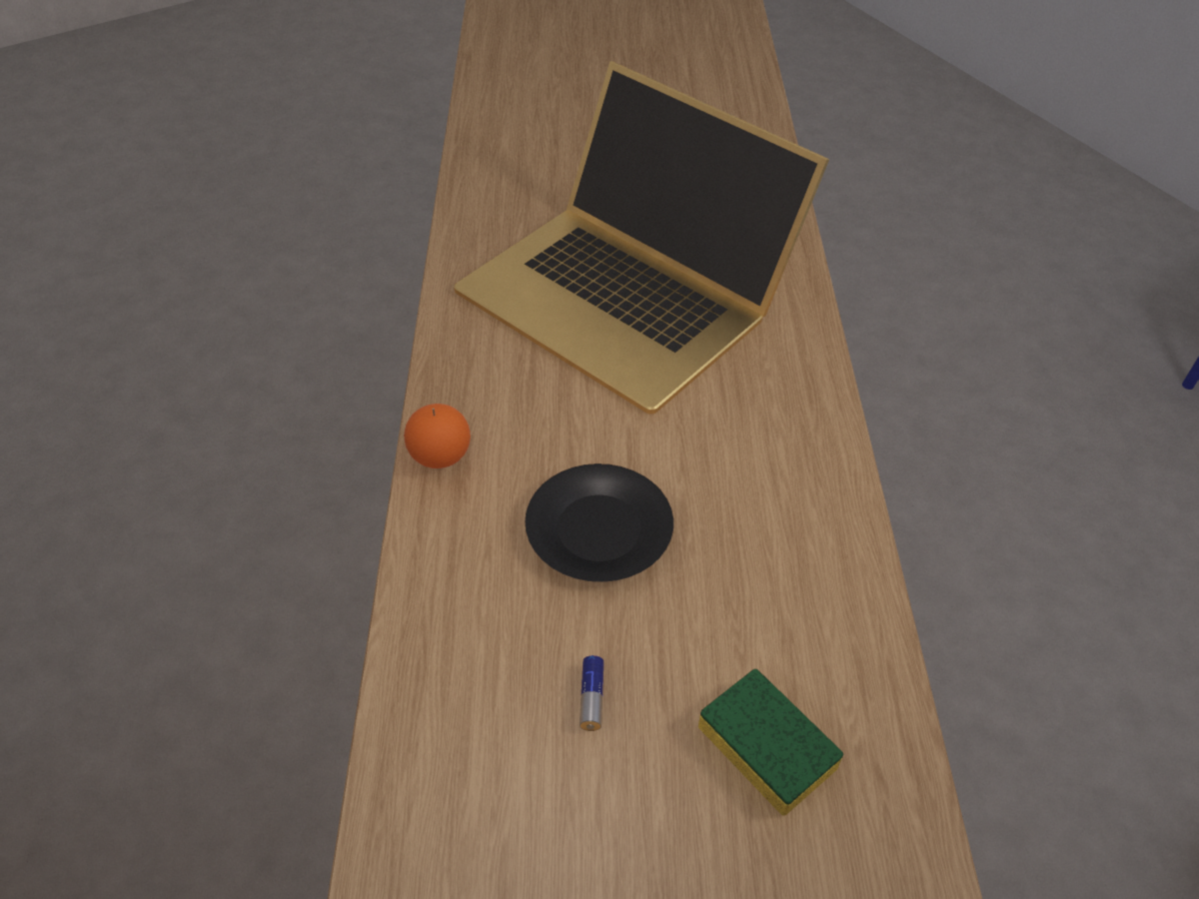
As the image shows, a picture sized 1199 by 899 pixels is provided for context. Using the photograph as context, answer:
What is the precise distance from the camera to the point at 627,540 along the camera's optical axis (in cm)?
114.4

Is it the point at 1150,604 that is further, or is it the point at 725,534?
the point at 1150,604

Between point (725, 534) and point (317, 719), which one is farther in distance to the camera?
point (317, 719)

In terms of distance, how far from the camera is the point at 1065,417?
8.328ft

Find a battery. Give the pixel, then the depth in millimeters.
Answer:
(592,693), 1003 millimeters

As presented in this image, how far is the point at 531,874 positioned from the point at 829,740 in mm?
293

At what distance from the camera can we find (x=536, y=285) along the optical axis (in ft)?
4.636

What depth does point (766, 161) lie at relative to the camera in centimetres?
132.6

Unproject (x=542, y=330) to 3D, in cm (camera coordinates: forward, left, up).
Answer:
(135.4, 7.4, 15.3)

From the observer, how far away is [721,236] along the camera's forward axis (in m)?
1.388

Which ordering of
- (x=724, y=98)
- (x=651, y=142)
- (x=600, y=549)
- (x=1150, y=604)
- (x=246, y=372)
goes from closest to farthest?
(x=600, y=549)
(x=651, y=142)
(x=724, y=98)
(x=1150, y=604)
(x=246, y=372)

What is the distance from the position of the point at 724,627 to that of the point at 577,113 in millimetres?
986

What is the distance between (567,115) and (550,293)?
0.458m

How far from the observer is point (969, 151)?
329.1 cm

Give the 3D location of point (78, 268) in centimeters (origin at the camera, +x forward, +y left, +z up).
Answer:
(284.8, 140.7, 49.0)

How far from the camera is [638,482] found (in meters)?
1.185

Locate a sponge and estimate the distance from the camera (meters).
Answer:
(769, 741), 0.963 meters

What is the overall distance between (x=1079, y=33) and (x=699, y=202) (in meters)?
2.416

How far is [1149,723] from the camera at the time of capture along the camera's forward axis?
2007 mm
